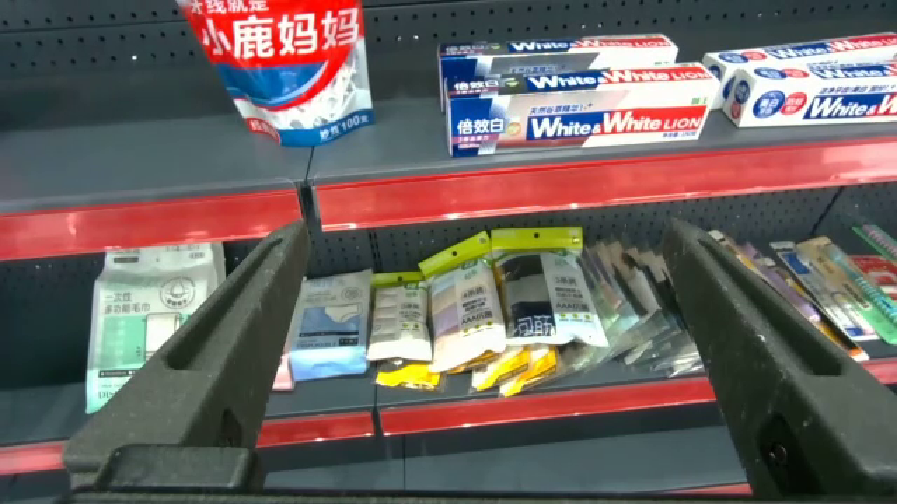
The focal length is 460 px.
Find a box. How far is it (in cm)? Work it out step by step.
Pixel: (639, 105)
Edges: (447, 119), (709, 99)
Apparent size = sqrt((709 - 447)^2 + (119 - 99)^2) = 263 px
Physical size: about 22.0 cm
Distance from the camera = focal length * physical size / apparent size = 460 * 22.0 / 263 = 38.5 cm
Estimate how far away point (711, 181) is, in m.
0.405
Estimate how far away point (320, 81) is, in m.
0.398
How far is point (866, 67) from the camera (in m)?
0.415
